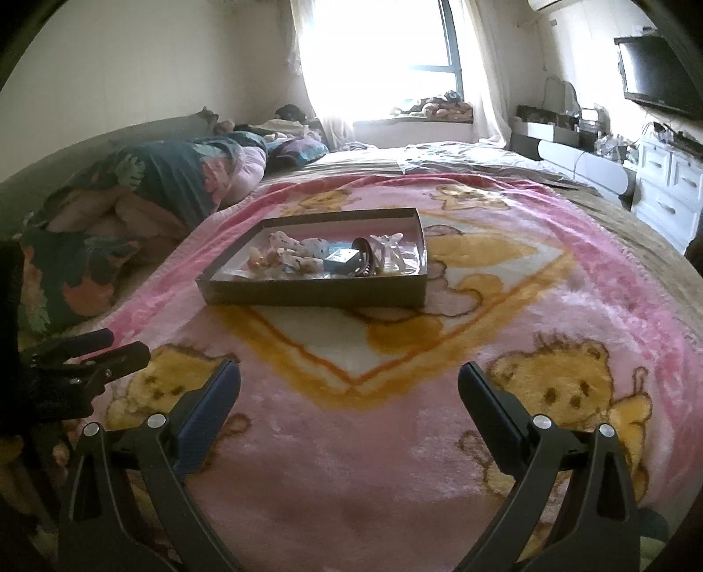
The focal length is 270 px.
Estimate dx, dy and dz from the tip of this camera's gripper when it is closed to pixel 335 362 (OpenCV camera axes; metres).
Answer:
(-0.013, 0.028, 0.102)

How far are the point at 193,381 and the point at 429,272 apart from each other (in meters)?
0.307

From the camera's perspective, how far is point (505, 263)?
330 mm

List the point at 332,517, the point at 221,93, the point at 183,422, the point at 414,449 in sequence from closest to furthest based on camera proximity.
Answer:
the point at 183,422
the point at 332,517
the point at 414,449
the point at 221,93

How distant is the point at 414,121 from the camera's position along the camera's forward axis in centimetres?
240.7

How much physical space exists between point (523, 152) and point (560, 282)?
8.474 ft

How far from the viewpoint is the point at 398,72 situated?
2404mm

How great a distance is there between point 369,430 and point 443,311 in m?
0.155

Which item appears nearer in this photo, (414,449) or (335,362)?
(414,449)

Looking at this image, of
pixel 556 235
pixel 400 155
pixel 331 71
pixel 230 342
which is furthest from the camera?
pixel 331 71

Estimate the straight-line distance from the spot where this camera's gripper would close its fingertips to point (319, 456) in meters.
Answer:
0.085

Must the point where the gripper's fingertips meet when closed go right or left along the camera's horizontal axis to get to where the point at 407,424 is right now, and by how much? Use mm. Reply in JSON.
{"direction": "right", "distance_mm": 40}

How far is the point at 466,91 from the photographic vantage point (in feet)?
7.595

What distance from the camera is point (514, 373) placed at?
187 mm

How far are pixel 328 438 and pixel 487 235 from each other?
394 millimetres

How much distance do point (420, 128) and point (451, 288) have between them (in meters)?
2.805

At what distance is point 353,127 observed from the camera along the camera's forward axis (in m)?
2.546

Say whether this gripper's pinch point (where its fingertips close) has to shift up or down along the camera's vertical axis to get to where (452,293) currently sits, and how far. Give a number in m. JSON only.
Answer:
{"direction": "up", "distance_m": 0.031}

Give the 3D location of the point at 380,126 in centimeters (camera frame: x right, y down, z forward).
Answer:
(33.7, -173.8, 250.3)

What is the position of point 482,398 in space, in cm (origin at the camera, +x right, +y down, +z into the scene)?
(4.9, 4.0, 8.5)

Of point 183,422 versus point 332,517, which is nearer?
point 183,422

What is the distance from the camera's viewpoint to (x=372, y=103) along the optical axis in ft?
8.391

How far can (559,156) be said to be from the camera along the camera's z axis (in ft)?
4.742

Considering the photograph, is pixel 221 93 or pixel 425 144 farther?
pixel 221 93

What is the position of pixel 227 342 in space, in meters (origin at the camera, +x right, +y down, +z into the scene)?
(-0.133, 0.058, 0.271)

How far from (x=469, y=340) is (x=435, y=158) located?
3.647 ft

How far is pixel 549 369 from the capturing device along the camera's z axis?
0.589 feet
